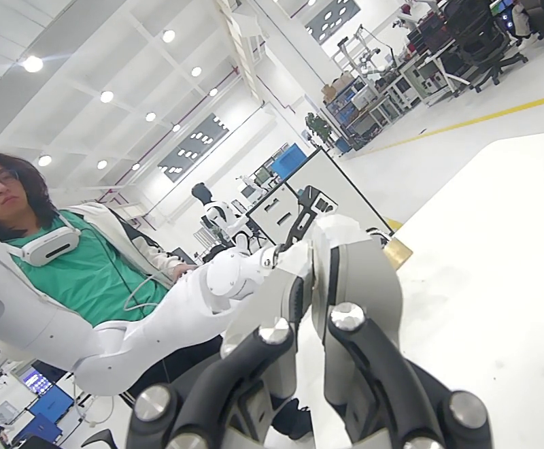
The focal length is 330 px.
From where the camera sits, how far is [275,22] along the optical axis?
5.220 metres

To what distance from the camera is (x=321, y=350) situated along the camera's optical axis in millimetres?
566

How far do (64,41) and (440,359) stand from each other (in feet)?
15.793

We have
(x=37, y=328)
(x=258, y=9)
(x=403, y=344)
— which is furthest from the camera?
(x=258, y=9)

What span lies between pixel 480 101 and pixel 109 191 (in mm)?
6577

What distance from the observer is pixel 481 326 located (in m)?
0.338

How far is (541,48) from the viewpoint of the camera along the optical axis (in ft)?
11.445

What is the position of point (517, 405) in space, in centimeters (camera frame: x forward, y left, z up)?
(24.4, -20.7, -15.1)

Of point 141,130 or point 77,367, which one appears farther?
point 141,130

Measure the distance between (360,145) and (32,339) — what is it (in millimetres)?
6548

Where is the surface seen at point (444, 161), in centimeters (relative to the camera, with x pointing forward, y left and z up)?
(294.5, -162.1, 59.9)

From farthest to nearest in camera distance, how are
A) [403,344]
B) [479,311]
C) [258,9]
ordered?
[258,9]
[403,344]
[479,311]

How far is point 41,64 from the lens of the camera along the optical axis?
12.330 ft

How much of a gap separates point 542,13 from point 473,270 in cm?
463.9

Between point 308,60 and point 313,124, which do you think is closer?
point 308,60

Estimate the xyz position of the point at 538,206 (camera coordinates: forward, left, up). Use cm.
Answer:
(41.0, -36.4, 2.6)

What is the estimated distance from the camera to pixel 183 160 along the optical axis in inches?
266.73

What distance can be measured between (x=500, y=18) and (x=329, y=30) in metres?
3.336

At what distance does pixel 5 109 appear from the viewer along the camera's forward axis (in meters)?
3.874

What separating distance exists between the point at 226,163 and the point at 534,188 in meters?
6.564

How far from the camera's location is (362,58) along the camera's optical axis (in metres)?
6.275

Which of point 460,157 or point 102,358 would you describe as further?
point 460,157

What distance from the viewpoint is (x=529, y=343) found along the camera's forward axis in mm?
277
